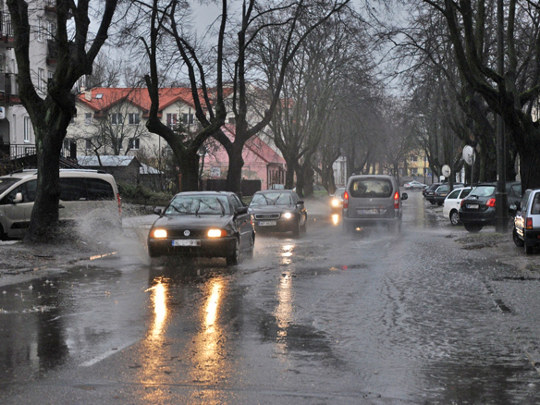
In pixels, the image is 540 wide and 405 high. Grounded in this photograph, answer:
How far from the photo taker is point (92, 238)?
20.4 meters

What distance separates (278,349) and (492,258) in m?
10.7

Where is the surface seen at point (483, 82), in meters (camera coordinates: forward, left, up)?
(21.59, -5.68, 3.19)

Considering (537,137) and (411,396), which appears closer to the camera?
(411,396)

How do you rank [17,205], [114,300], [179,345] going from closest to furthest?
1. [179,345]
2. [114,300]
3. [17,205]

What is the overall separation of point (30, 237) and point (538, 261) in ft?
35.9

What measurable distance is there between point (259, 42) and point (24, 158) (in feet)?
40.7

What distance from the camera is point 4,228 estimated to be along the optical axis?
19.8m

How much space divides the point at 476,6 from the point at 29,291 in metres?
21.9

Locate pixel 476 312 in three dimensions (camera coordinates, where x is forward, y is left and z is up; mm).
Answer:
(9892, -2524, -1338)

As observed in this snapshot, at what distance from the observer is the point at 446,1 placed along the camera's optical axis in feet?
66.2

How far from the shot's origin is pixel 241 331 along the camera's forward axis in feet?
27.7

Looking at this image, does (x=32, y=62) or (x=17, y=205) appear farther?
(x=32, y=62)

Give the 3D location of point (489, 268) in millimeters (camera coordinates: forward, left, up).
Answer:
(15086, -4091, -1232)

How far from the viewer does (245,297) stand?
1111 cm

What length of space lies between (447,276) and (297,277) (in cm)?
265

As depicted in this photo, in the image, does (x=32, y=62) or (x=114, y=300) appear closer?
(x=114, y=300)

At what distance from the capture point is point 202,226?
49.6 ft

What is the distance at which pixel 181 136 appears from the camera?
116 feet

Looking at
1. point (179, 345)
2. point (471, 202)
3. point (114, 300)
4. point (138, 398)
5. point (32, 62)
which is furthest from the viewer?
point (32, 62)

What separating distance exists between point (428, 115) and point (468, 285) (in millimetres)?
43006

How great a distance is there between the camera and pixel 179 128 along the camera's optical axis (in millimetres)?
51909

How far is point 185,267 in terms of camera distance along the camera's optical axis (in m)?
15.2
